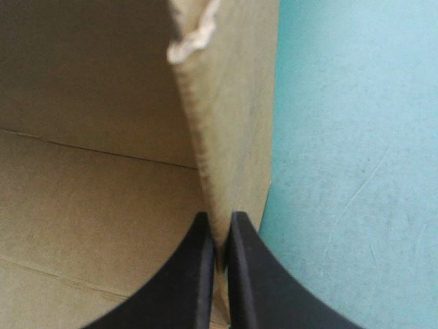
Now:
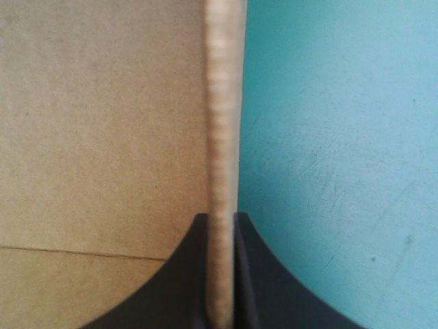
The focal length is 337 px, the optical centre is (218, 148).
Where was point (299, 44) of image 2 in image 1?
[311, 26]
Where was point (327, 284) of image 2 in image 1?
out of view
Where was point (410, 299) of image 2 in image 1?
out of view
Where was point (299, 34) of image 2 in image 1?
[309, 15]
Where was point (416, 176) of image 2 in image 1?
out of view
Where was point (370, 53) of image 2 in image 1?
[413, 26]
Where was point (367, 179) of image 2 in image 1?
out of view
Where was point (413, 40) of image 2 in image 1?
out of view
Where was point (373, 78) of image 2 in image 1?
[426, 55]
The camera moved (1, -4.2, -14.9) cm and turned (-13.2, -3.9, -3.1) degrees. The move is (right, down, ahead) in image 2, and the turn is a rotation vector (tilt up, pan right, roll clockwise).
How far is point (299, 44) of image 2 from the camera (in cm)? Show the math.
In image 1: (311, 26)
Lens distortion: small
With the camera's turn undone = (311, 26) rotated by (13.2, 3.9, 3.1) degrees = (359, -69)
Parallax in y = -69 - 44 = -113 px
Pixels from centre = -69 - 148 = -217 px
Depth = (focal length * move down - pixels from centre * move ahead) / parallax = (337 * (-4.2) - (-217) * (-14.9)) / (-113) = (-1415.4 - 3233.3) / (-113) = -4648.7 / (-113) = 41.1 cm
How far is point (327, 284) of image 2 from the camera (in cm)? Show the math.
In image 1: out of view, so can't triangulate
Estimated depth ~ 33.5 cm
